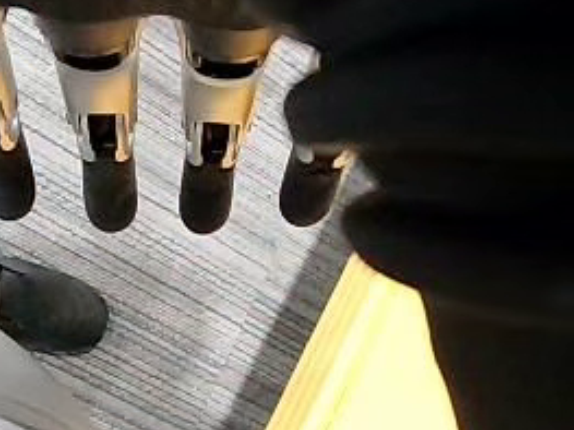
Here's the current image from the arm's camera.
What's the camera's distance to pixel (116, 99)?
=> 6.2 in from the camera.
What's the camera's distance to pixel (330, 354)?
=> 16.9 in from the camera.
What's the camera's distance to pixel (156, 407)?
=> 22.3 in from the camera.
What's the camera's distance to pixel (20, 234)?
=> 21.1 in from the camera.
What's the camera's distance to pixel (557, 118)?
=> 1.8 in from the camera.
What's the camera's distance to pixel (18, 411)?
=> 5.0 in from the camera.
